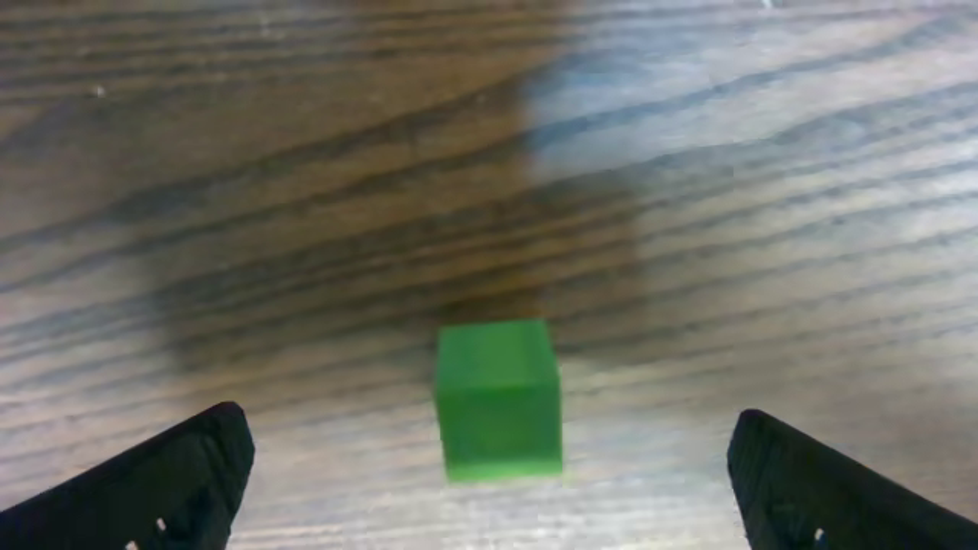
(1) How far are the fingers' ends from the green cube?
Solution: about 1.1 cm
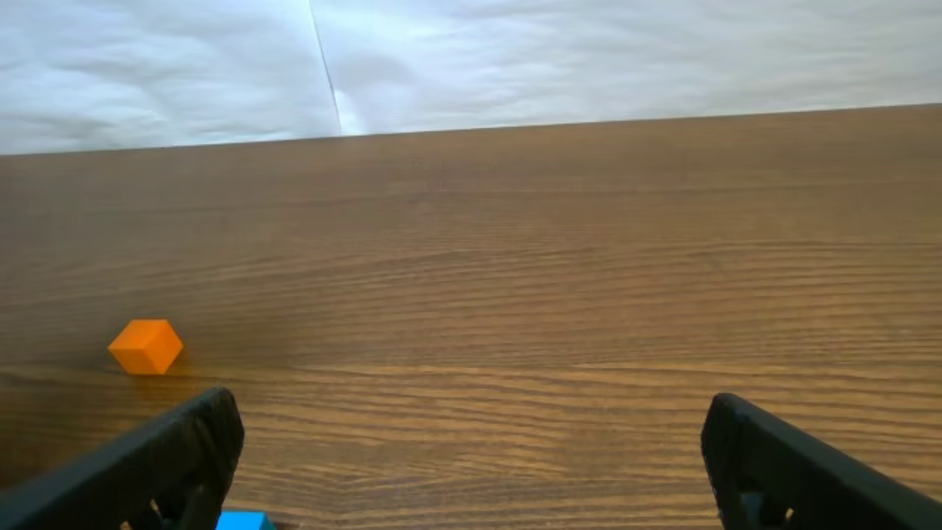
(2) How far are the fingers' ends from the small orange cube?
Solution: about 29.5 cm
